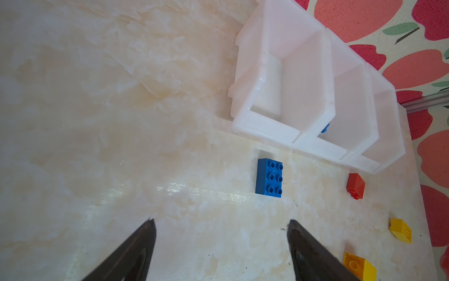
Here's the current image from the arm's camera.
After rotating the image a quarter turn to the left, would the blue lego at (269, 182) sit above or below the small red brick at (356, 183)?
A. above
B. below
B
Which sits closer to the frame's right border: the blue lego at (269, 182) or the small red brick at (356, 183)?
A. the small red brick
B. the blue lego
A
Would the blue lego at (269, 182) lead if the blue lego at (269, 182) and the small red brick at (356, 183) got reeled in toward the camera together?
A. no
B. yes
B
